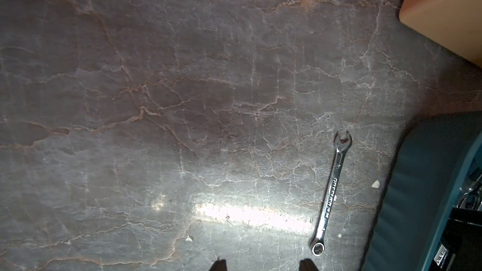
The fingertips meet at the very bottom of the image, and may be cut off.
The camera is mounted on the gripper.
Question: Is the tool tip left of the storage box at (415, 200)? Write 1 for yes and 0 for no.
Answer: 1

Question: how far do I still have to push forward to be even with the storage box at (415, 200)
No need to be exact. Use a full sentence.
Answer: In the gripper's forward direction, the gap from the tips to the storage box at (415, 200) measures 6 centimetres.

